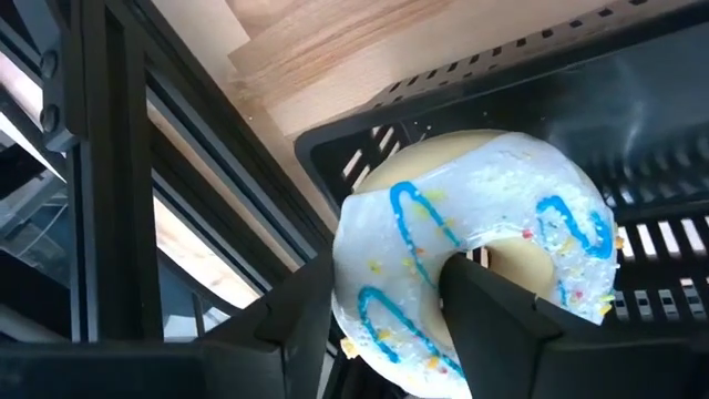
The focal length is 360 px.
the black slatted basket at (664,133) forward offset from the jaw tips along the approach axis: 3.0cm.
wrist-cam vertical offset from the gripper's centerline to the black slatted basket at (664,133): 3.6cm up.
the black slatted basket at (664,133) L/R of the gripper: Right.
